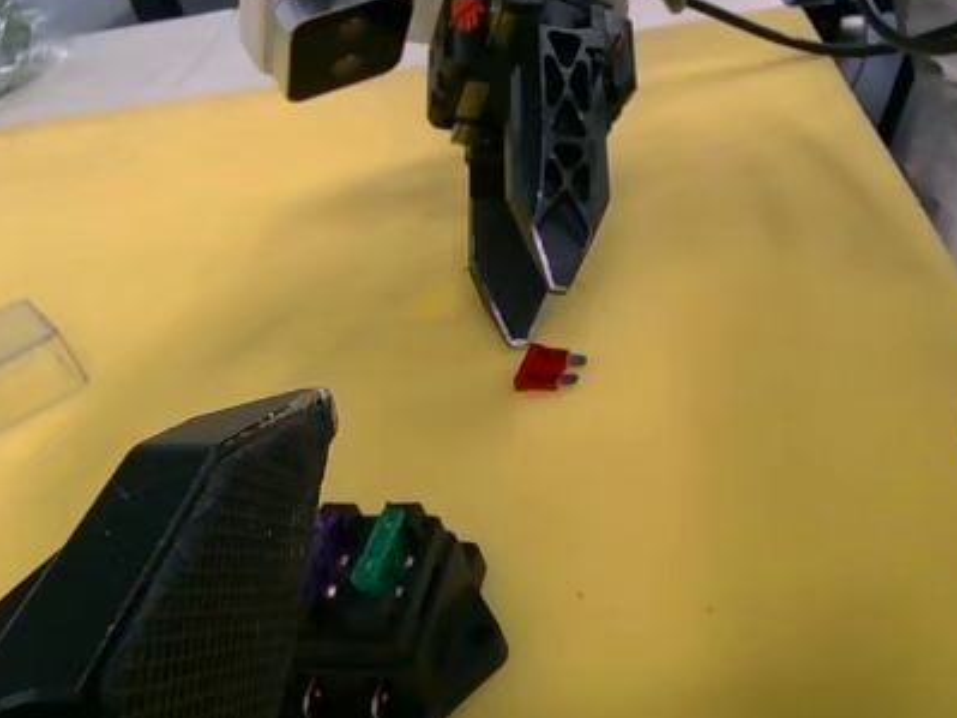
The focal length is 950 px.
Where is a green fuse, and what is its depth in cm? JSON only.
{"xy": [382, 565], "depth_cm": 18.2}
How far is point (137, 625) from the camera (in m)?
0.06
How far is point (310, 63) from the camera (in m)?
0.28
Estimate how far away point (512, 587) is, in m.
0.21
